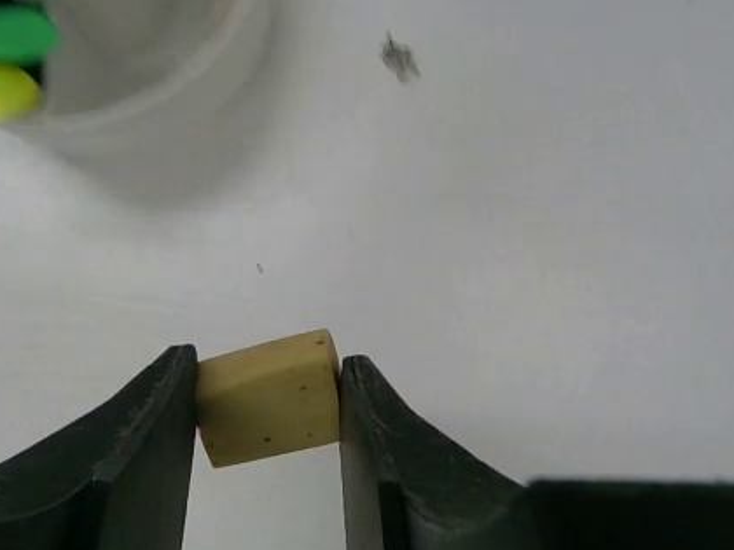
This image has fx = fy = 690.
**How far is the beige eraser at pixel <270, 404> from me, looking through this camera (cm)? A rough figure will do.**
14 cm.

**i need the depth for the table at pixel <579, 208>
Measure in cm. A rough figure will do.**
33 cm.

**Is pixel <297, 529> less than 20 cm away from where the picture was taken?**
Nope.

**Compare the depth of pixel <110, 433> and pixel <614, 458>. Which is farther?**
Pixel <614, 458>.

